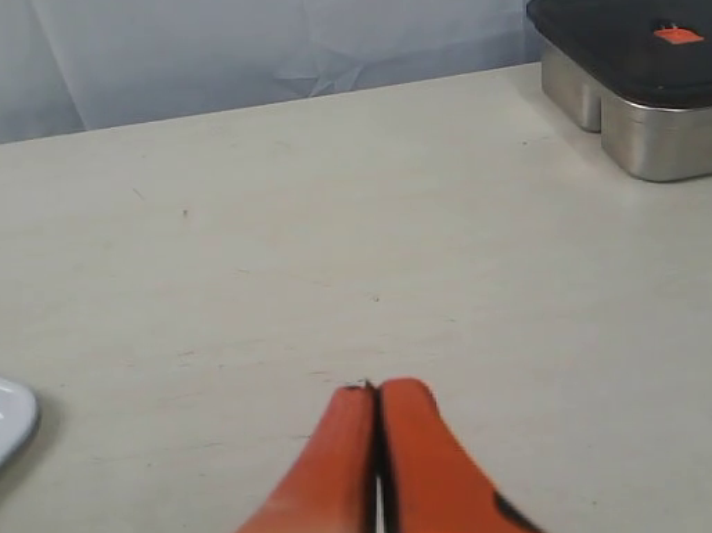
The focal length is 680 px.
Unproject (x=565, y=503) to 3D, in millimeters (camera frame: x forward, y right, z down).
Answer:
(300, 92, 103)

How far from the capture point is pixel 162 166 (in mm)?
598

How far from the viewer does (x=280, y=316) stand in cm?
42.1

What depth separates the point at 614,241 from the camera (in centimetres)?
44.6

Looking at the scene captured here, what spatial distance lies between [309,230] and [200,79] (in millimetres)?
312

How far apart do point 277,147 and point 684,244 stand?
34.2 cm

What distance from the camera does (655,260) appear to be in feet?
1.394

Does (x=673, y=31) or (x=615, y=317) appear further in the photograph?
(x=673, y=31)

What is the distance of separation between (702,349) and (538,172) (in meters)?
0.206

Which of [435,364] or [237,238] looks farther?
[237,238]

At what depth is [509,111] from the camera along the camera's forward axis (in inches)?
24.32

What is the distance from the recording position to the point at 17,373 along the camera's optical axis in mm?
406

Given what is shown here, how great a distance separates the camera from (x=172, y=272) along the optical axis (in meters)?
0.470

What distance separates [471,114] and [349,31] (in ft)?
0.593

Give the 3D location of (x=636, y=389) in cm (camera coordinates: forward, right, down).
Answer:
(34.6, 14.2, 6.2)

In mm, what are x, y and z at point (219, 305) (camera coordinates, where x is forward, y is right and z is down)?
(436, -86, 24)

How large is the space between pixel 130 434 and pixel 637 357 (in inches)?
10.57

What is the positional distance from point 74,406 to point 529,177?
35.0 centimetres

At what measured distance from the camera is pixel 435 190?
0.519 m

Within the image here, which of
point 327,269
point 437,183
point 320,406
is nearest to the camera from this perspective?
point 320,406

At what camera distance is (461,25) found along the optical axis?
72.4 cm

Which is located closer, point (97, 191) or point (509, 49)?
point (97, 191)

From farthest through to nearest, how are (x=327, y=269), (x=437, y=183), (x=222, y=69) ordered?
(x=222, y=69)
(x=437, y=183)
(x=327, y=269)
